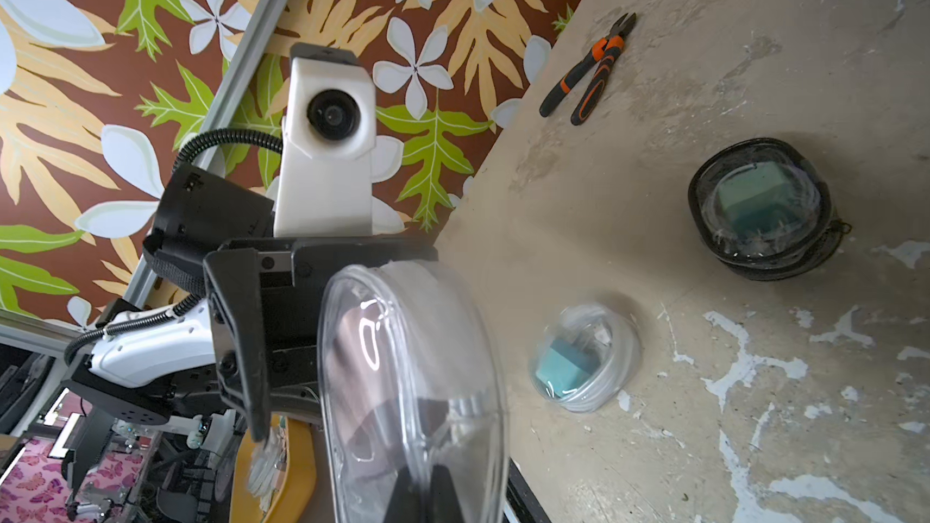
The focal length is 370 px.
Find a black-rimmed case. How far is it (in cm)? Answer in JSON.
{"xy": [761, 210], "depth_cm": 27.5}
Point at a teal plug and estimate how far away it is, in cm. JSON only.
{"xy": [560, 367], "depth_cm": 35.7}
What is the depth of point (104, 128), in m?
0.519
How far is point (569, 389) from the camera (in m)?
0.342
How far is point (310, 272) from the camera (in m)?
0.172
